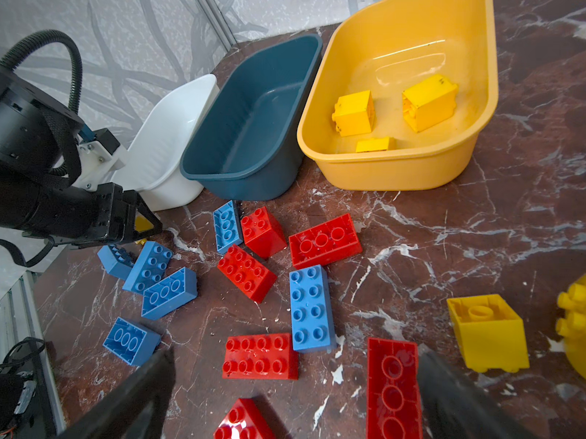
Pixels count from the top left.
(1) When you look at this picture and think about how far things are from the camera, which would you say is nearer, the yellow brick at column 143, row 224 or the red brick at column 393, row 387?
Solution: Of the yellow brick at column 143, row 224 and the red brick at column 393, row 387, the lower depth value goes to the red brick.
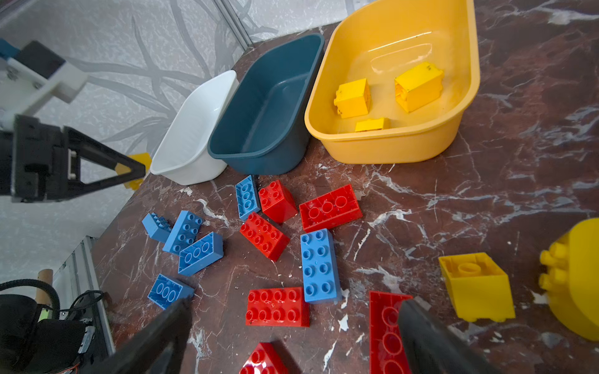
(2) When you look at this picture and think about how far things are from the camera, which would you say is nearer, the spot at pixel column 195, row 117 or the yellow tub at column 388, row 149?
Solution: Of the spot at pixel column 195, row 117 and the yellow tub at column 388, row 149, the lower depth value goes to the yellow tub at column 388, row 149.
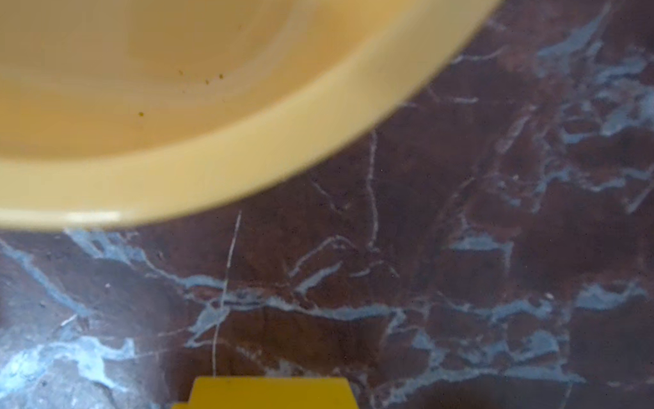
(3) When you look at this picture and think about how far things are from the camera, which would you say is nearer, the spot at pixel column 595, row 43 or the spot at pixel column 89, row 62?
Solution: Of the spot at pixel column 595, row 43 and the spot at pixel column 89, row 62, the lower depth value goes to the spot at pixel column 89, row 62.
